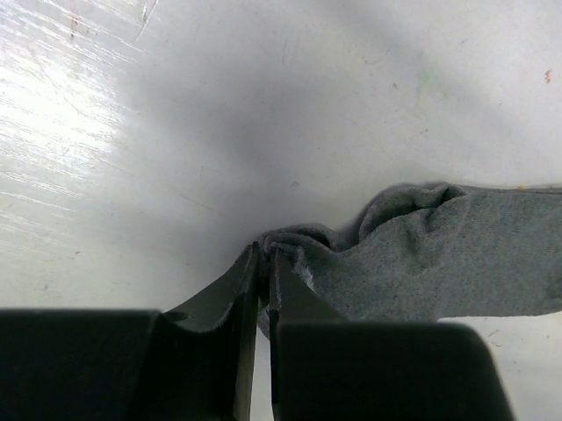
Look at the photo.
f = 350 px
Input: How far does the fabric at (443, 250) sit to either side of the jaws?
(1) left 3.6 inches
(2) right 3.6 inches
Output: 2
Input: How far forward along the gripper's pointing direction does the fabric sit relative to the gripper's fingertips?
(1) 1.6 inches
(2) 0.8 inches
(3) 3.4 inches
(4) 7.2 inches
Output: 2
